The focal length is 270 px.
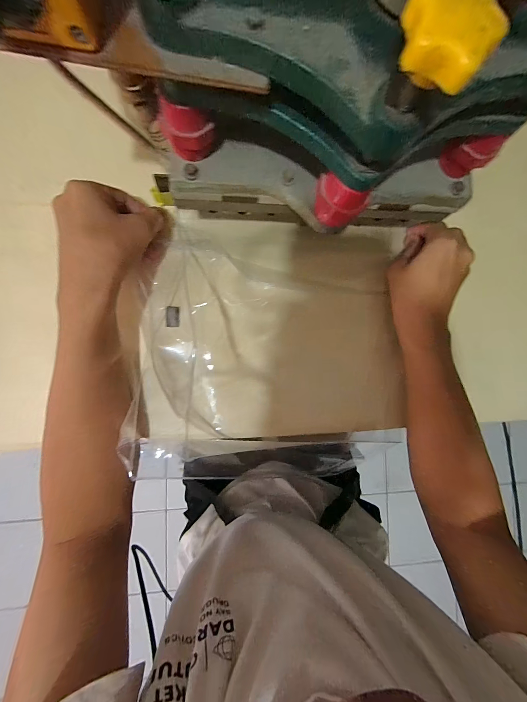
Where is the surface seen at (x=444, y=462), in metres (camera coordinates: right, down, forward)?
(0.192, 0.118, 0.292)

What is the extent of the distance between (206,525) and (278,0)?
60.9cm

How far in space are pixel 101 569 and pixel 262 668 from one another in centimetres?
14.7

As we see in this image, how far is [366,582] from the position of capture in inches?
9.89

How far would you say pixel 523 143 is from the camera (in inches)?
17.73

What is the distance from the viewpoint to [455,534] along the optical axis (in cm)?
27.8

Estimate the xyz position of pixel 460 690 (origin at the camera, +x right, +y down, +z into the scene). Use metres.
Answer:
(0.122, 0.210, 0.169)

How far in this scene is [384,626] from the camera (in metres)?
0.207

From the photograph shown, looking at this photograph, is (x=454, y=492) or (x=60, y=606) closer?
(x=60, y=606)

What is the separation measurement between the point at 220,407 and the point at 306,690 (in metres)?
0.217

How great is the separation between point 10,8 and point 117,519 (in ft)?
1.110

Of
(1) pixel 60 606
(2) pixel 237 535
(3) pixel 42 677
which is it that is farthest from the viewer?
(2) pixel 237 535

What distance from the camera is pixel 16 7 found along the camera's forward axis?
4.58 inches

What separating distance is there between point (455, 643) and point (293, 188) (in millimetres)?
368

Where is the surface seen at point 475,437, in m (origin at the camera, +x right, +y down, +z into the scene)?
(0.226, 0.093, 0.293)

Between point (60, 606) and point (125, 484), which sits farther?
point (125, 484)

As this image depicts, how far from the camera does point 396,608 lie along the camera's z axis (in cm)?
22.7

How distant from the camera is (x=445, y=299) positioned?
0.281 metres

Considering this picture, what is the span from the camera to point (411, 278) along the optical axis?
0.290m

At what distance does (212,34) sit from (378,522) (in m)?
0.680

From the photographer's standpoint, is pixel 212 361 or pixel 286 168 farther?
pixel 212 361

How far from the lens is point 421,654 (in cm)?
18.9

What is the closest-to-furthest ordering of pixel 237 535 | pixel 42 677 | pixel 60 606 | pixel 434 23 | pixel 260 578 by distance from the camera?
pixel 434 23 < pixel 42 677 < pixel 60 606 < pixel 260 578 < pixel 237 535
